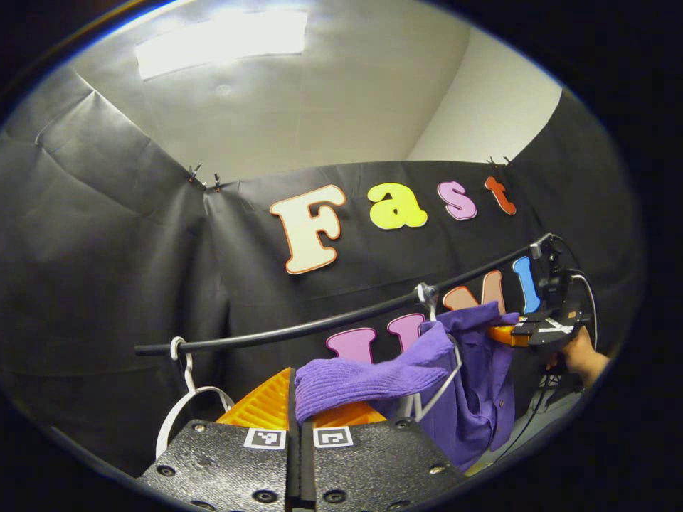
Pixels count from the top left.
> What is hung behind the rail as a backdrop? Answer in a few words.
Black sheeting with colorful letters
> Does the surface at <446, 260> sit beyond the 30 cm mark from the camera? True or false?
True
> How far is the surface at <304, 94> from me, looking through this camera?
The depth is 114.4 cm.
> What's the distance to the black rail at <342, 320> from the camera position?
The black rail at <342, 320> sits about 26.1 cm away.
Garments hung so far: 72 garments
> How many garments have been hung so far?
So far, 72 garments have been hung.
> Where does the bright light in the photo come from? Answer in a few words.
A ceiling light panel
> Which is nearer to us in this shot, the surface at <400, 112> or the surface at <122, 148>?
I'd say the surface at <122, 148>.
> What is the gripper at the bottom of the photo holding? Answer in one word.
Clothing
